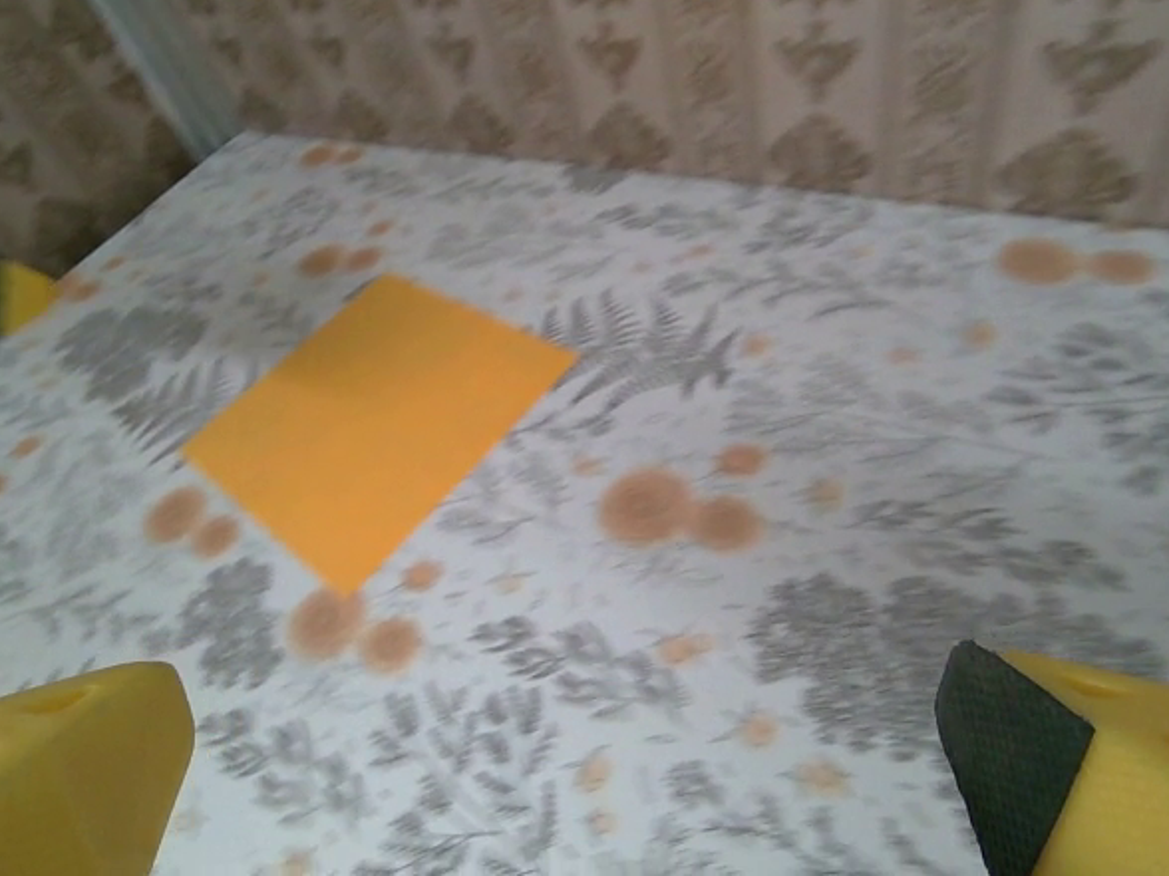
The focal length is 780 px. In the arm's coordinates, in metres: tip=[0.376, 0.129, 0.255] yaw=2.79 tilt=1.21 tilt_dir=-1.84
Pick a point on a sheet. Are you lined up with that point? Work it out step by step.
Sheet: pixel (378, 420)
Where the gripper would land if it went straight down: below the image
Gap right in the image ~ -0.173 m
Gap up in the image ~ 0.291 m
Image right, in the arm's axes = (cos(yaw), sin(yaw)) = (cos(2.79), sin(2.79)) = (-0.939, 0.344)
Image up, in the arm's axes = (-sin(yaw), cos(yaw)) = (-0.344, -0.939)
Move = gap right * image right + gap up * image up = -0.173 * (-0.939, 0.344) + 0.291 * (-0.344, -0.939) = (0.062, -0.333) m
Target = tip + move = (0.376, 0.129) + (0.062, -0.333) = (0.438, -0.204) m
Distance to move = sqrt(0.062**2 + (-0.333)**2) = 0.339 m
Lined up (within 0.02 m)? 0.339 >= 0.02, so no
